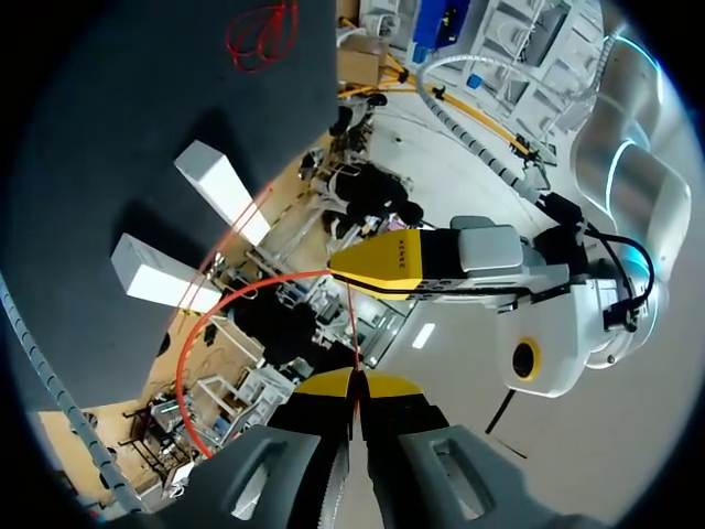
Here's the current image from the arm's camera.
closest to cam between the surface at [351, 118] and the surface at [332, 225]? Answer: the surface at [351, 118]
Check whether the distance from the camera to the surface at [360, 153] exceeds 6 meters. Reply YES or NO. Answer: NO
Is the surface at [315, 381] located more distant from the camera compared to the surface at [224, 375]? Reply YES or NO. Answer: NO
